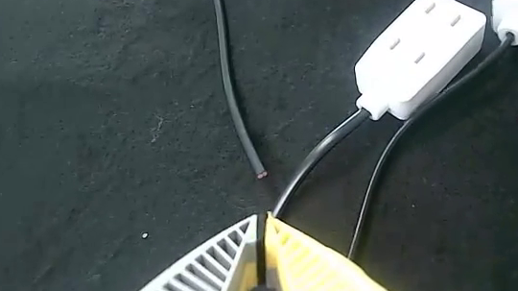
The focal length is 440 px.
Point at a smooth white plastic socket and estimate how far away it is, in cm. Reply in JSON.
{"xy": [435, 36], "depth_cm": 16.4}
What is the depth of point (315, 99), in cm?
19.3
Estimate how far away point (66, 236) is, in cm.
19.9
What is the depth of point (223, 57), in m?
0.210
